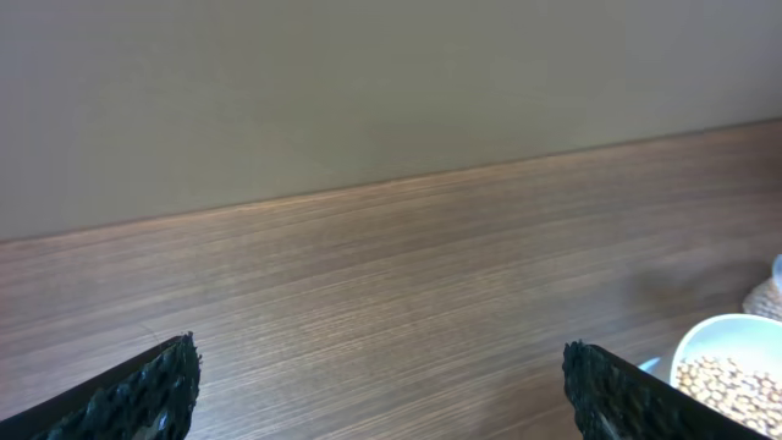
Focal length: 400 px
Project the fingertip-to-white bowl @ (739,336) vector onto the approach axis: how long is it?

~6.4 inches.

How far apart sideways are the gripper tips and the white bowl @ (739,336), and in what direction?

Right by 10.6 inches.

